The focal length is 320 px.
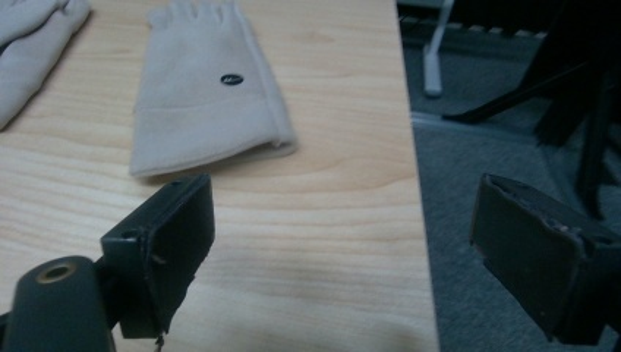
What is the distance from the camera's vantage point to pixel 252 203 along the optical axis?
15.5 cm

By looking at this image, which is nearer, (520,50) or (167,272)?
(167,272)

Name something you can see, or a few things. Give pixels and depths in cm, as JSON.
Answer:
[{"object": "grey floor", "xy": [454, 194], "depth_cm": 98.3}]

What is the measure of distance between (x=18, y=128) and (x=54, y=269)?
0.18 metres

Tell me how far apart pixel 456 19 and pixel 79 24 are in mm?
2026

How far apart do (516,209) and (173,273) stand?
8.0cm

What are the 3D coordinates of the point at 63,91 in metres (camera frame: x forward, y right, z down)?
(0.215, -0.168, -0.057)

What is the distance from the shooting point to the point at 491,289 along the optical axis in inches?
30.39

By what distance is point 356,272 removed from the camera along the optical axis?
132 mm

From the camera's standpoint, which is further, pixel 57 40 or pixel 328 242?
pixel 57 40

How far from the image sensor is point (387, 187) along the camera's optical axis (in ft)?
0.55

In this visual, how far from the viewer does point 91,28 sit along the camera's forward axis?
289 millimetres

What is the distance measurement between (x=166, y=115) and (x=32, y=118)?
8.8 cm

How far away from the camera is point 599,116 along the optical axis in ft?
2.96

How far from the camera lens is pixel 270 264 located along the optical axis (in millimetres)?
133

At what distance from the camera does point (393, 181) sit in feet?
0.56

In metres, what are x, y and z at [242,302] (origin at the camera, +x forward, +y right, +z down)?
(0.121, -0.026, 0.048)

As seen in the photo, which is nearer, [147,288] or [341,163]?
[147,288]
